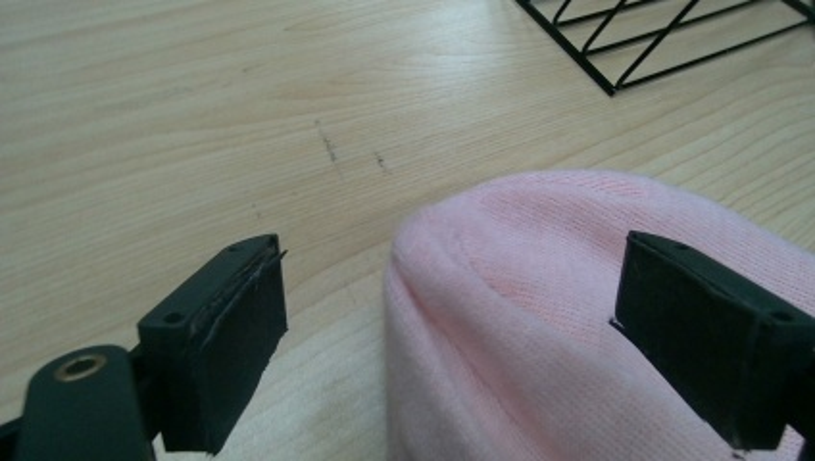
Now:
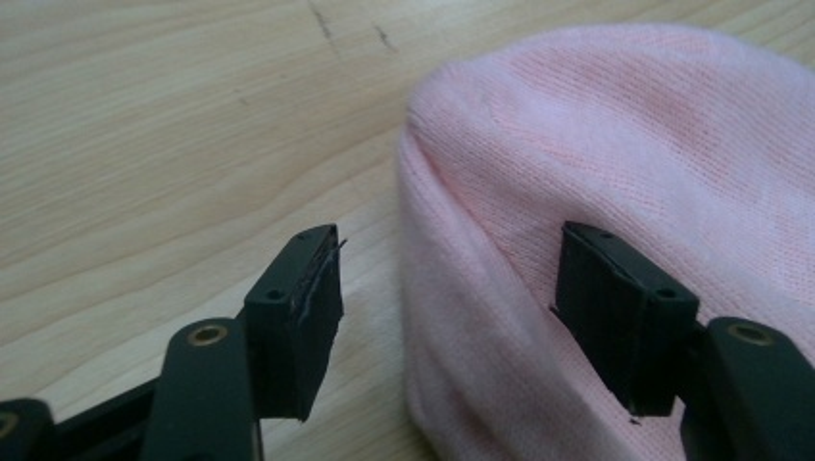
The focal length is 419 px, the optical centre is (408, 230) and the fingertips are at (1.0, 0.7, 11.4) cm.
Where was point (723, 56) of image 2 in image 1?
[652, 199]
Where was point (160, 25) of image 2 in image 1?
[193, 148]
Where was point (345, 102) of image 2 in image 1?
[345, 217]
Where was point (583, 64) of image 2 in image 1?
[539, 203]
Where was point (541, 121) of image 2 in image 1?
[504, 252]
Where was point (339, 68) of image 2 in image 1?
[341, 187]
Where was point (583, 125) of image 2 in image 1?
[540, 255]
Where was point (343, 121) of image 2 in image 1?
[342, 234]
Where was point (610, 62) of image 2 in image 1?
[561, 202]
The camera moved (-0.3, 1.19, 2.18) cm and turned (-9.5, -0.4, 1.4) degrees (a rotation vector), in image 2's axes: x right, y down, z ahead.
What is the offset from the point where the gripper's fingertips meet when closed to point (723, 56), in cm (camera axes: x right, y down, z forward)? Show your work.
Same point in image 1: (652, 199)
Lens distortion: small
Corrected for the turn = (652, 199) rotated by (9.5, 0.4, -1.4) degrees = (661, 121)
Shift in y = 121 - 56 = 65 px
Pixels from centre = 121 - 230 = -109 px
Depth = (focal length * move down - pixels from centre * move ahead) / shift = (419 * 1.19 - (-109) * 2.18) / 65 = (498.61 - (-237.62)) / 65 = 736.23 / 65 = 11.3 cm
Right of the camera: about 8.6 cm
Down from the camera: about -4.8 cm
Offset = (right, down, depth) - fingertips = (8.6, -4.8, 11.3) - (1.0, 0.7, 11.4) = (7.6, -5.5, -0.1) cm
Is that point where the fingertips would close? no
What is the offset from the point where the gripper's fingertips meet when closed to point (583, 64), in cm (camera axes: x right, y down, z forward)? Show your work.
Same point in image 1: (539, 203)
Lens distortion: small
Corrected for the turn = (539, 203) rotated by (9.5, 0.4, -1.4) degrees = (544, 128)
Shift in y = 128 - 64 = 64 px
Pixels from centre = 128 - 230 = -102 px
Depth = (focal length * move down - pixels from centre * move ahead) / shift = (419 * 1.19 - (-102) * 2.18) / 64 = (498.61 - (-222.36)) / 64 = 720.97 / 64 = 11.3 cm
Right of the camera = (x - centre x) * depth / focal length = (583 - 408) * 11.3 / 419 = 4.7 cm
Down from the camera = (y - centre y) * depth / focal length = (64 - 230) * 11.3 / 419 = -4.5 cm
Offset = (right, down, depth) - fingertips = (4.7, -4.5, 11.3) - (1.0, 0.7, 11.4) = (3.7, -5.2, -0.1) cm
Is that point where the fingertips would close? no
